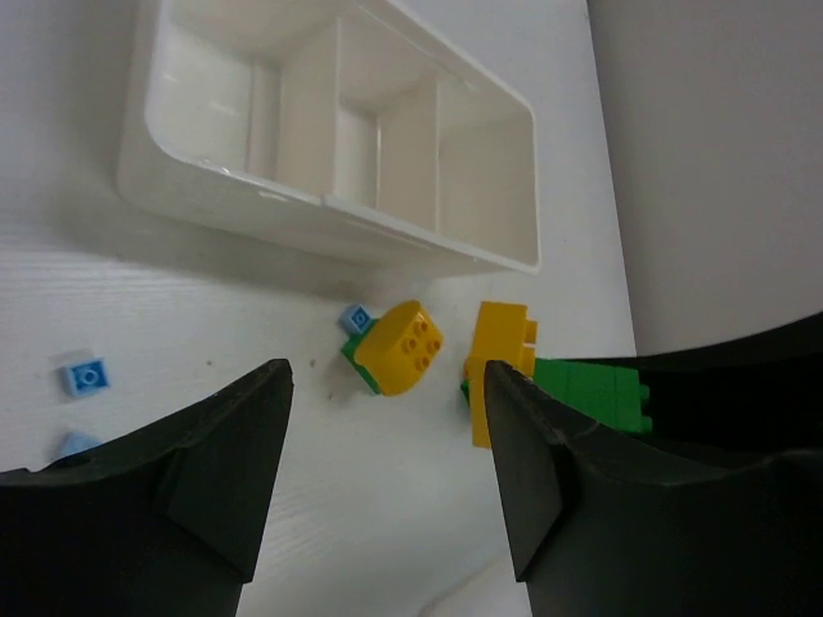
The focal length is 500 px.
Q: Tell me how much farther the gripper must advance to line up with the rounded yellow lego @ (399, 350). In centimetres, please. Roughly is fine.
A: 10 centimetres
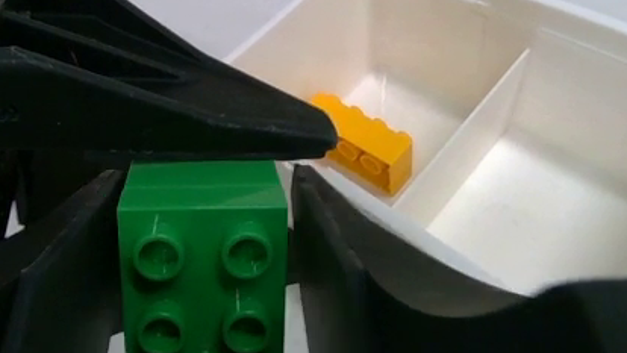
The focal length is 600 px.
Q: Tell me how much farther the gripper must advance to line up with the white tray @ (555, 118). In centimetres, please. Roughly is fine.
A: 11 centimetres
